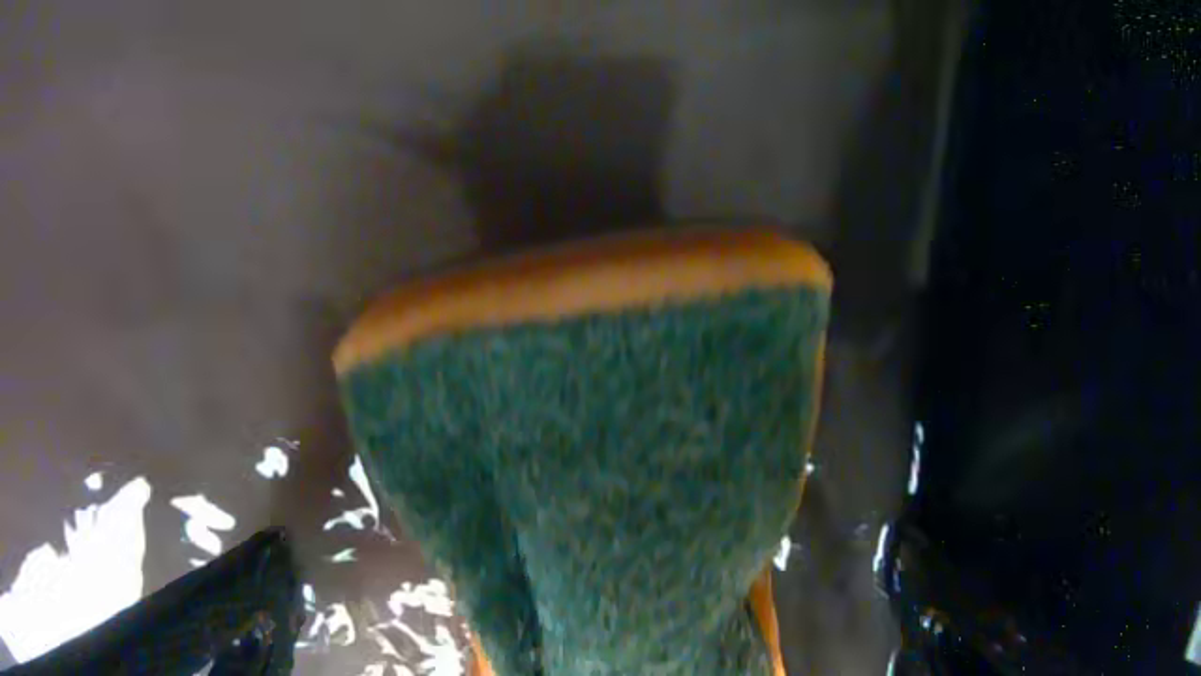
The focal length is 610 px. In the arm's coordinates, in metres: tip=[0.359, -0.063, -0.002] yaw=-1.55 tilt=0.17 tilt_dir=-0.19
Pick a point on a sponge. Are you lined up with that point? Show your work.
Sponge: pixel (582, 378)
Spot straight below the gripper: (598, 550)
Offset right in the image ~ -0.002 m
Offset up in the image ~ 0.039 m
Image right, in the arm's axes = (cos(yaw), sin(yaw)) = (cos(-1.55), sin(-1.55)) = (0.021, -1.000)
Image up, in the arm's axes = (-sin(yaw), cos(yaw)) = (1.000, 0.021)
Move = offset right * image right + offset up * image up = -0.002 * (0.021, -1.000) + 0.039 * (1.000, 0.021) = (0.039, 0.003) m
Goal = tip + move = (0.359, -0.063) + (0.039, 0.003) = (0.398, -0.060) m
Distance to move = sqrt(0.039**2 + 0.003**2) = 0.039 m
Lined up (within 0.02 m)? 0.039 >= 0.02, so no
